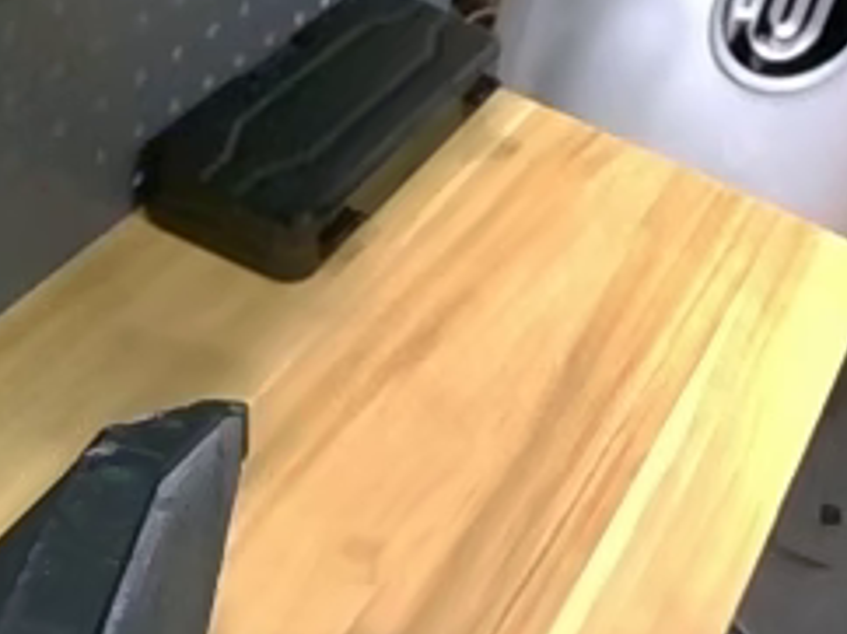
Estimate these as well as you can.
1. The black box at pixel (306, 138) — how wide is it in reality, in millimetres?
About 82 millimetres.
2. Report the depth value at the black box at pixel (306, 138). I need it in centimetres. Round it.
About 57 centimetres.
